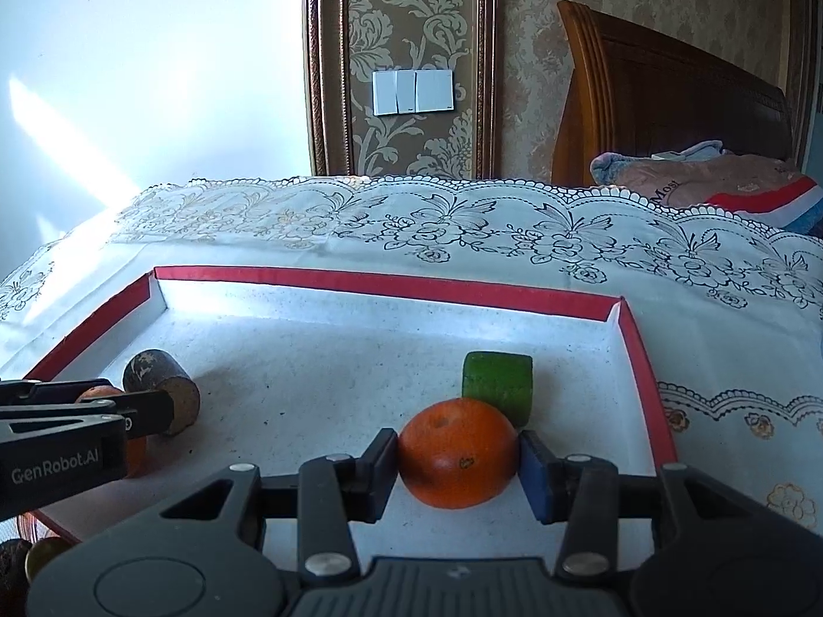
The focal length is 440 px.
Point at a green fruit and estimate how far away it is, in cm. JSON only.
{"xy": [498, 379], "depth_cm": 17.7}
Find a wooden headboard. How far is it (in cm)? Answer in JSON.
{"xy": [645, 91], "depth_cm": 101.3}
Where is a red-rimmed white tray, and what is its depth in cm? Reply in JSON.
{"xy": [301, 363], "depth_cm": 22.9}
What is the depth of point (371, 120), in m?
0.769
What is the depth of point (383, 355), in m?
0.235
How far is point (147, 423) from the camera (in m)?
0.142
